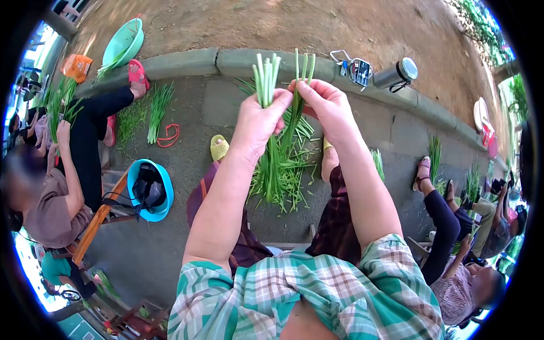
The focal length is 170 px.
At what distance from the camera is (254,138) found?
242 mm

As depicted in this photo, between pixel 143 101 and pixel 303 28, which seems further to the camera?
pixel 143 101

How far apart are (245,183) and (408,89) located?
3.169 feet

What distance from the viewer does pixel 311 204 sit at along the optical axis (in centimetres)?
80.9

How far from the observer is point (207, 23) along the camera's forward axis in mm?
663

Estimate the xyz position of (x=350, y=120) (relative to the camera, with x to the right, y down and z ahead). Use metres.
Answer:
(0.128, -0.065, 0.247)

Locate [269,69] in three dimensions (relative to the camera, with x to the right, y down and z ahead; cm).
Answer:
(0.0, -14.4, 24.7)

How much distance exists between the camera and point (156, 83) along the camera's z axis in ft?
2.55

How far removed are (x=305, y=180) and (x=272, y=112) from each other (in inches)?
23.09

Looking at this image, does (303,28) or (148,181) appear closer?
(303,28)

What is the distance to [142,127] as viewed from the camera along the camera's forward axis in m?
0.81

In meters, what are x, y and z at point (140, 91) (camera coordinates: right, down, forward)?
(-0.697, -0.378, 0.696)

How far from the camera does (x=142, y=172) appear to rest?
2.417 ft

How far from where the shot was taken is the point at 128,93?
629 mm

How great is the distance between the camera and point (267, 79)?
0.25 m

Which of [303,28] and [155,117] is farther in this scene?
[155,117]

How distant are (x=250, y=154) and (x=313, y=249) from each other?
0.34 m

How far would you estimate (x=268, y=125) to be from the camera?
24.8 cm

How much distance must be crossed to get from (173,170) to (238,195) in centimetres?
71.0

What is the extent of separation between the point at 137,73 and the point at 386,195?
3.566ft

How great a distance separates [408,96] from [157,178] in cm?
137.5
